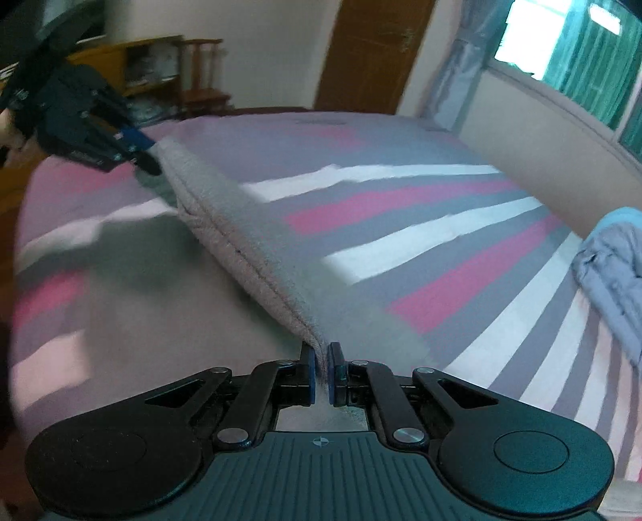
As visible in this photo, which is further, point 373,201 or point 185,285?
point 373,201

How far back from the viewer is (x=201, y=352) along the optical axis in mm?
213

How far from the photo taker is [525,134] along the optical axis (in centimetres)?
106.5

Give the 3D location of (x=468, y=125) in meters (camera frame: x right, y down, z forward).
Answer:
(0.782, -0.812, 1.298)

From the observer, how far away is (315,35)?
5.783 ft

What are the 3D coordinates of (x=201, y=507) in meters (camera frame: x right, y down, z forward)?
(-0.020, 0.038, 0.036)

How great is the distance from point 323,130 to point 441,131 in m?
0.675

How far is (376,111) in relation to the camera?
1.737 meters

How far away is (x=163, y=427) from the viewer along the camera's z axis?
2.16 inches

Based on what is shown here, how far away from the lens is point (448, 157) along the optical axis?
0.767 meters

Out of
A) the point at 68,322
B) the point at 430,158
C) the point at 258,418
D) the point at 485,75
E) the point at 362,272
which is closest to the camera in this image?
the point at 258,418

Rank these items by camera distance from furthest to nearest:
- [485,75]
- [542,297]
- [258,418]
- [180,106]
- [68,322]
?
1. [180,106]
2. [485,75]
3. [542,297]
4. [68,322]
5. [258,418]

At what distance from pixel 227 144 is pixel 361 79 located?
1.729 m

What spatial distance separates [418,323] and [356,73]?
206.6 cm

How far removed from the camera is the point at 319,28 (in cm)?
171.6

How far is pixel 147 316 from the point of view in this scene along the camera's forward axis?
220 mm

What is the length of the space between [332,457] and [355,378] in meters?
0.043

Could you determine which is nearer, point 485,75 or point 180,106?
point 485,75

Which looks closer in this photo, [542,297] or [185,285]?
[185,285]

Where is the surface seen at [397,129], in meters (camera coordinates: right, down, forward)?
(0.240, -0.466, 0.832)

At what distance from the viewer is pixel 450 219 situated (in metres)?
0.475

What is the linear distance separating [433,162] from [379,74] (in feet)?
4.502

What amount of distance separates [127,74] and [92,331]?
1.835 metres
